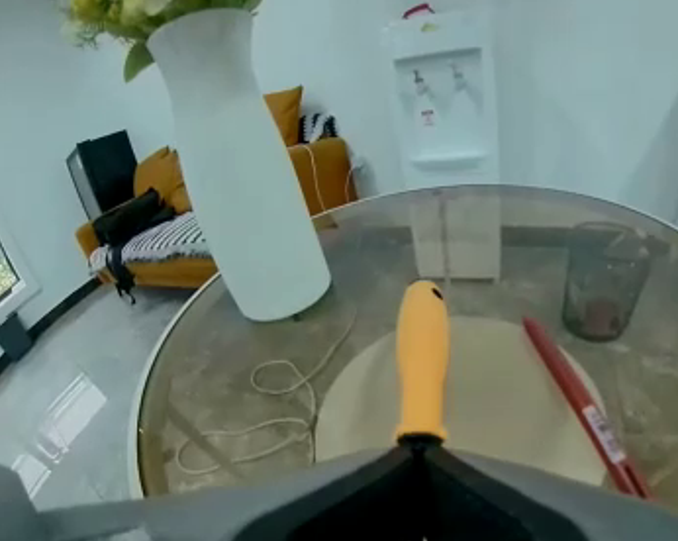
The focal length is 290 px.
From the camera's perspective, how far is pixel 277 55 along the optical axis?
1.233m

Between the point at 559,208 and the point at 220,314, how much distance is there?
47.4 cm

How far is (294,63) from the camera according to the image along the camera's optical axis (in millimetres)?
1215

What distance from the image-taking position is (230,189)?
221mm

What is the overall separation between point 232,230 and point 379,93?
44.53 inches

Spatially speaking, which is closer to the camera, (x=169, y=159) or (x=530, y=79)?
(x=530, y=79)

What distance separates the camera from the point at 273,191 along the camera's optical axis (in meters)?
0.232

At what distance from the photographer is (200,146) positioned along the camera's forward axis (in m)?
0.210

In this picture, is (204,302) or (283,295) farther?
(204,302)

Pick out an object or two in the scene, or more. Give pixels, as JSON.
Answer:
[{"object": "round mat", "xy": [488, 387]}, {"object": "screwdriver", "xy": [420, 355]}]

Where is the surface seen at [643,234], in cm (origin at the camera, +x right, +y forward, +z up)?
(36.8, 24.2, 5.7)

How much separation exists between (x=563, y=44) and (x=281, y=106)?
1.089 meters

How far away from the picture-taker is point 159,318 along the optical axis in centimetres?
146.8

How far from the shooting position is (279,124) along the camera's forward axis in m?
1.222

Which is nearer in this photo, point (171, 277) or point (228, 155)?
point (228, 155)

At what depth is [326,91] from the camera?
1.215 m

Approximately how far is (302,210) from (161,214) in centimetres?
159.5

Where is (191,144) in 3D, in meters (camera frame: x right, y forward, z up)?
(-0.111, 0.211, 0.092)
